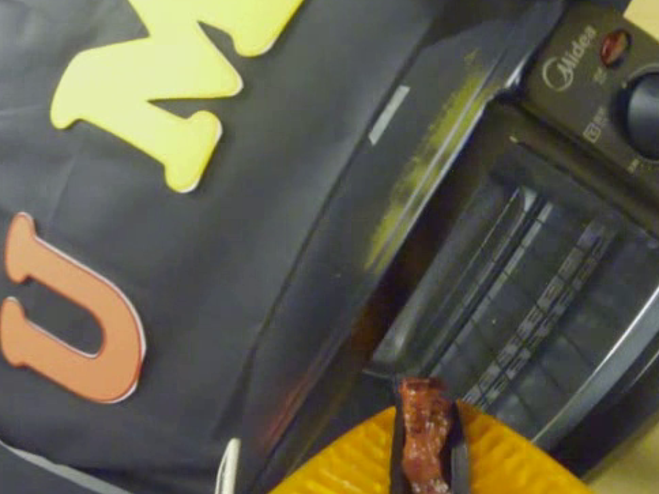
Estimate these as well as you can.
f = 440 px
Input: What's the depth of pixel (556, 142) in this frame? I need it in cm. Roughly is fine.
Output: 13 centimeters
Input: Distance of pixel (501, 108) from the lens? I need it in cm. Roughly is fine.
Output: 12 centimeters
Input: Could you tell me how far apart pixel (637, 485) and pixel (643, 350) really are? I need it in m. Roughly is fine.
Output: 0.10 meters
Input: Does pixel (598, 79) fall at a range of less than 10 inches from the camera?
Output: Yep
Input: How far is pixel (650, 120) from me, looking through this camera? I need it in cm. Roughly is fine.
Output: 11 centimeters
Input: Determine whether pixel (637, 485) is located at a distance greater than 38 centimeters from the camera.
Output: Nope
